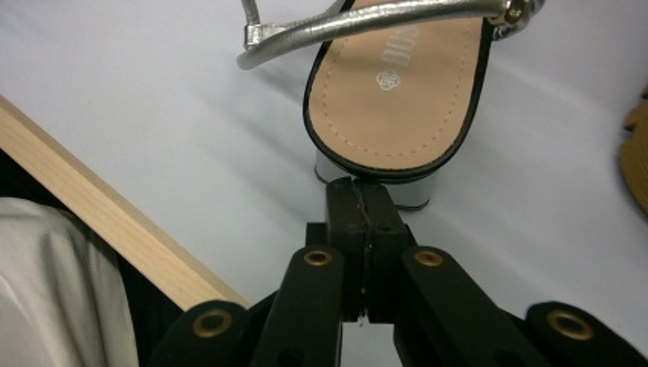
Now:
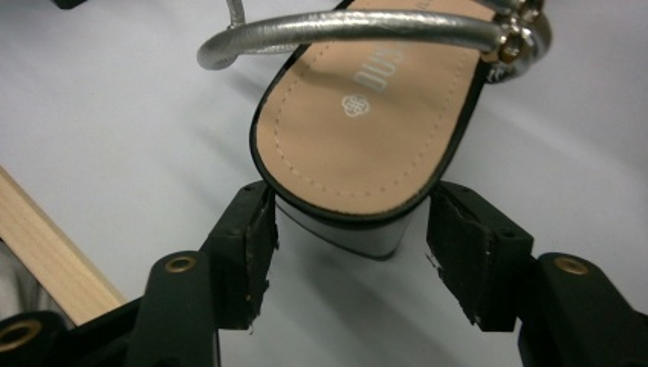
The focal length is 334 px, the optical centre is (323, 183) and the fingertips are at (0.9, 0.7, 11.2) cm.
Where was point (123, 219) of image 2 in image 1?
[158, 176]
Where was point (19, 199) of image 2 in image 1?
[66, 165]
